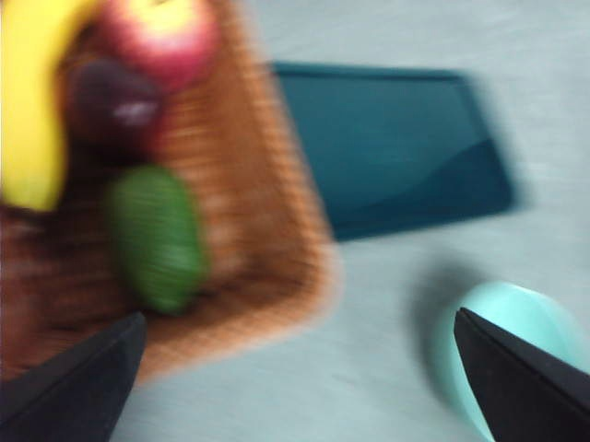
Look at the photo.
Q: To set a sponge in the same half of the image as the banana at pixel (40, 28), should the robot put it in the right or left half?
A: left
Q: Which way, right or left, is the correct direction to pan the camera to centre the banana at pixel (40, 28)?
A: left
